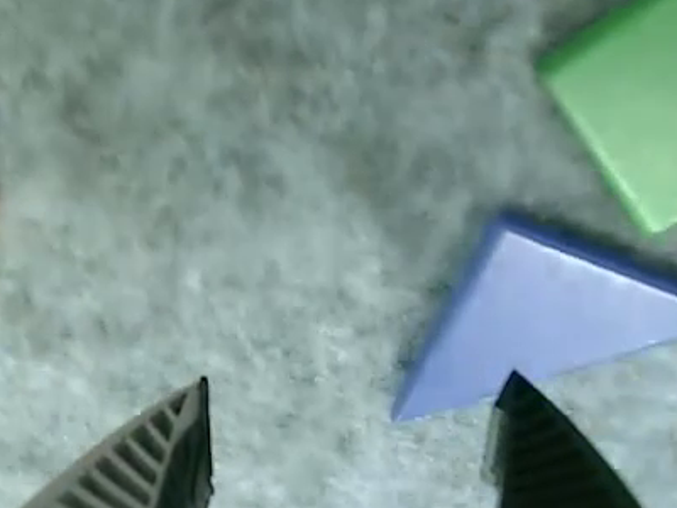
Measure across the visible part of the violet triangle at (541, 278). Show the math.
Physical span ≈ 3.7 cm
Edges: (520, 210), (570, 368)
Span in the image = √((570 − 520)² + (368 − 210)²) = 166 px
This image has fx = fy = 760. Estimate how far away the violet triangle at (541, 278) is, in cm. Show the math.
Depth = focal length × physical span ÷ span in the image = 760 × 3.7 ÷ 166 = 16.9 cm
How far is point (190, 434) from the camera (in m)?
0.115
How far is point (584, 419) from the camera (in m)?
0.175
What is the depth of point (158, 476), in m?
0.103
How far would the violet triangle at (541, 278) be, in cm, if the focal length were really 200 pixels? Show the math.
Depth = focal length × physical span ÷ span in the image = 200 × 3.7 ÷ 166 = 4.5 cm
